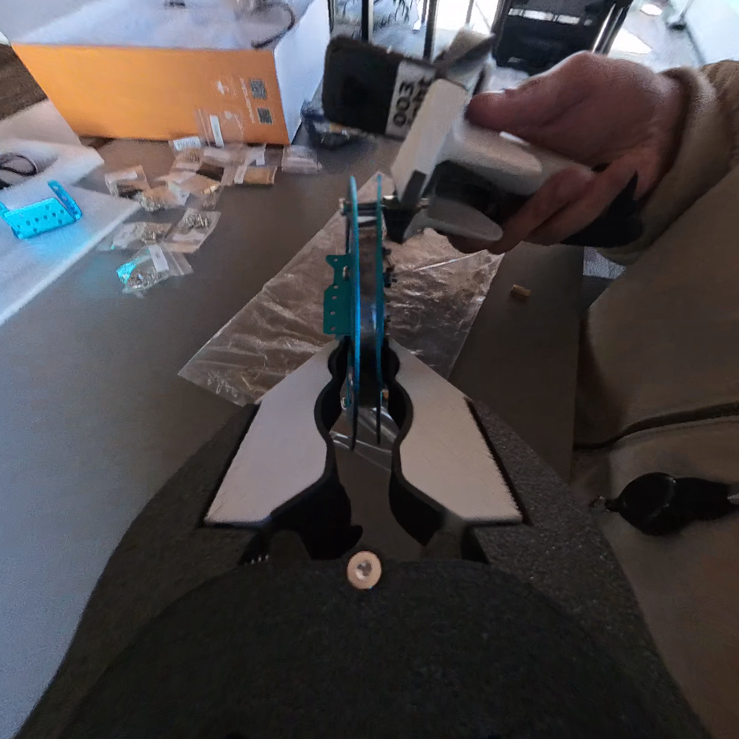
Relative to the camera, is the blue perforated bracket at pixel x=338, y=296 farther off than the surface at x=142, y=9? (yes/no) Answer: No
